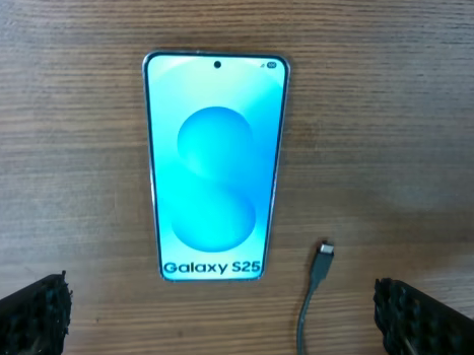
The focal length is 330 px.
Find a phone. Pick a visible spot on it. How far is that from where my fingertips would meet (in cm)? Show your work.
Where the fingertips would meet: at (225, 294), depth ≈ 9.5 cm
Phone: at (215, 92), depth ≈ 16.3 cm
Forward = object depth − fingertip depth = 16.3 − 9.5 = 6.8 cm
Right of the fingertips ≈ -0.6 cm
Down from the fingertips ≈ -7.6 cm
Straight-line distance = √(forward² + right² + down²) = √(6.8² + (-0.6)² + (-7.6)²) = 10.2 cm
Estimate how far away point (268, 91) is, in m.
0.16
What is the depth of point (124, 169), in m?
0.19
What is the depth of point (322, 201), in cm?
21.0
